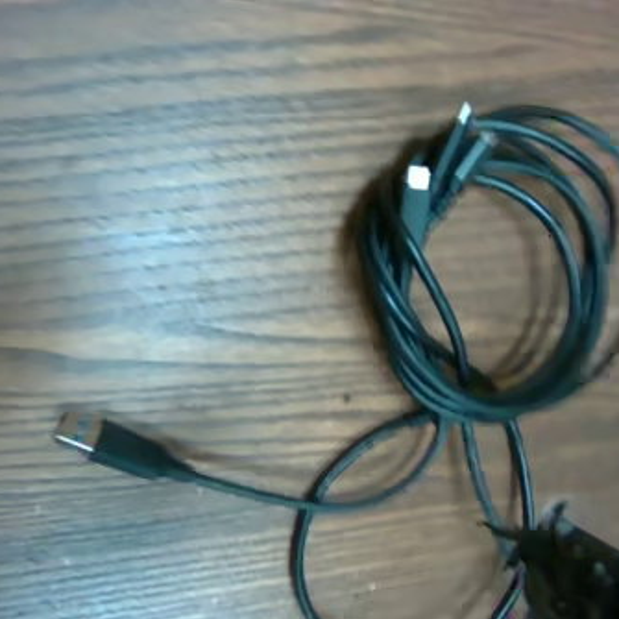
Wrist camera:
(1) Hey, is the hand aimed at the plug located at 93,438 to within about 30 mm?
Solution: no
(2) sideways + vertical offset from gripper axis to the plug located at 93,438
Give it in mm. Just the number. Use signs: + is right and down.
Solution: [-58, 58]
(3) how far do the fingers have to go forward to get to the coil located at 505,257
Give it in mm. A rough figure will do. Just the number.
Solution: 187
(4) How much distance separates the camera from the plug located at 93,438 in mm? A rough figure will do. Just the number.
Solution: 217
